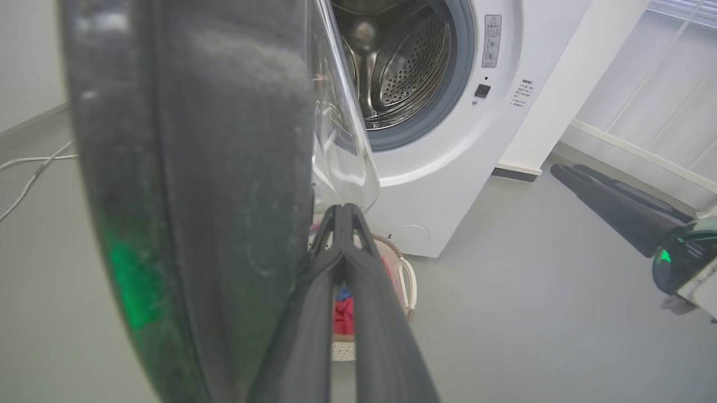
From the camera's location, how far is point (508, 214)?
3.502 feet

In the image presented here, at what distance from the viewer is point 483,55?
0.462 m

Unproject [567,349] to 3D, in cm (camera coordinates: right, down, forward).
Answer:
(53.2, 38.8, 65.8)

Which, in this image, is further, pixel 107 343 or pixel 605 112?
pixel 605 112

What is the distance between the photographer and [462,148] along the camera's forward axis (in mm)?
558

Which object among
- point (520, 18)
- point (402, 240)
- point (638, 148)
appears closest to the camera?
point (520, 18)

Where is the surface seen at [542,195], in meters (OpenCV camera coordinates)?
(0.864, 0.002, 1.244)

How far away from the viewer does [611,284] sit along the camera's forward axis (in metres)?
0.868

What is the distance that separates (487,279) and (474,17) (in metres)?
0.672

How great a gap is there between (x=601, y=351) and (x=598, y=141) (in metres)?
1.546

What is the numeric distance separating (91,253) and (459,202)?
0.860m

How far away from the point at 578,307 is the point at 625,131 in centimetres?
144.3

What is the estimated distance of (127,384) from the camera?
0.440 meters

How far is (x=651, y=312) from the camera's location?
31.51 inches

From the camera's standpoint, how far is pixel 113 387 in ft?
1.416

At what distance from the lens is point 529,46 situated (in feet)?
1.425

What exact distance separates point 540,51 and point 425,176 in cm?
29.4

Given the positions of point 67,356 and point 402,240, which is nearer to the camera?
point 67,356

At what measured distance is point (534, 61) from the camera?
449 millimetres

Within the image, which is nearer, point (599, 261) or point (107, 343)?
point (107, 343)

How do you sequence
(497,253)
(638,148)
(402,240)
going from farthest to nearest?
(638,148), (497,253), (402,240)

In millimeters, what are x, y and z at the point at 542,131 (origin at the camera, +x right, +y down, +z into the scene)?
(820, -276, 1176)

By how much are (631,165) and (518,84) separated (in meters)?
1.812
